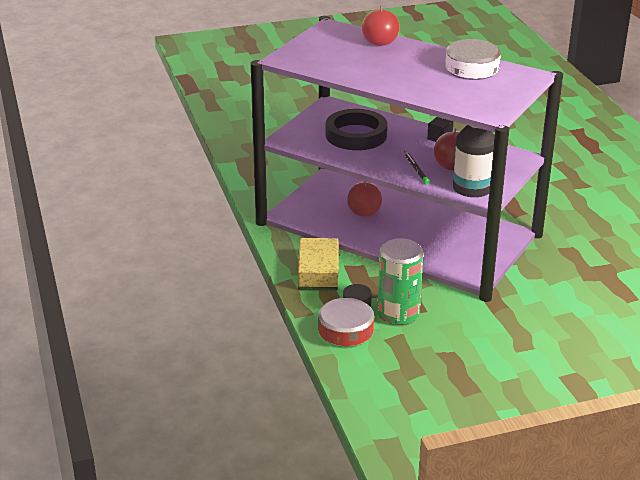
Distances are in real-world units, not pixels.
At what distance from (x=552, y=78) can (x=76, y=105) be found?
2.763 meters

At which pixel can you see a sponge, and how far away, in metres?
(318,264), 1.881 metres

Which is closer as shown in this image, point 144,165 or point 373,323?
point 373,323

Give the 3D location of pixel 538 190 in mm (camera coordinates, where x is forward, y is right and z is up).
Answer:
(1964, 365, 83)

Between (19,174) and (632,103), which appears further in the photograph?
(632,103)

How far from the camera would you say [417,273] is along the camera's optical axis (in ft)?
5.788

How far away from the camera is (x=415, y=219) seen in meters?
2.044

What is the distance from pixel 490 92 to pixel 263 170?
0.417 meters

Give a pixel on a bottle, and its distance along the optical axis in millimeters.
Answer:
[473, 162], 1789 millimeters

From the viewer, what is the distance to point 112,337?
3.157 m

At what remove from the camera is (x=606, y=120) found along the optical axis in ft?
7.788

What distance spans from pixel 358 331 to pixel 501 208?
0.294 metres

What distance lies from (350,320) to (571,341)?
337mm

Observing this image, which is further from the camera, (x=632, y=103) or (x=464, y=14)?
(x=632, y=103)

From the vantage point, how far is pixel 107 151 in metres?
4.005

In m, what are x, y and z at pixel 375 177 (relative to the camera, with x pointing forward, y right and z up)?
(1.873, 0.089, 0.100)

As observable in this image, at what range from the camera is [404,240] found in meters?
1.787

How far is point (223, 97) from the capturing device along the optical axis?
2.456 m

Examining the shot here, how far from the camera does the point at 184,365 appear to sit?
3060 mm
